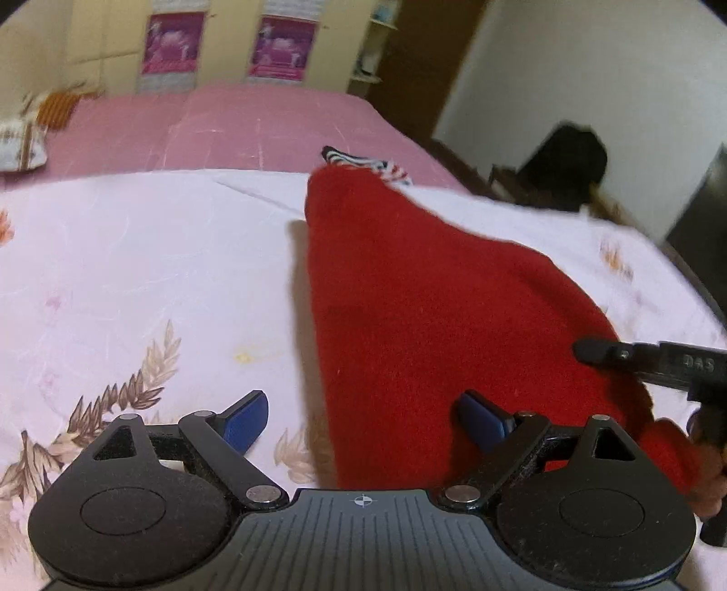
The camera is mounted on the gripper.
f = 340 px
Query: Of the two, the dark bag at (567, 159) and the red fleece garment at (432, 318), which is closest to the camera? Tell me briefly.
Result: The red fleece garment, by the look of it.
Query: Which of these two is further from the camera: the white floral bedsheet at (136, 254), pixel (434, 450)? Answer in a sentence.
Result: The white floral bedsheet at (136, 254) is more distant.
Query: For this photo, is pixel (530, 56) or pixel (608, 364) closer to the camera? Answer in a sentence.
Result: Pixel (608, 364) sits closer.
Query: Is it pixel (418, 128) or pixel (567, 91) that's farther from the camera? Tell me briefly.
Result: Pixel (418, 128), I'd say.
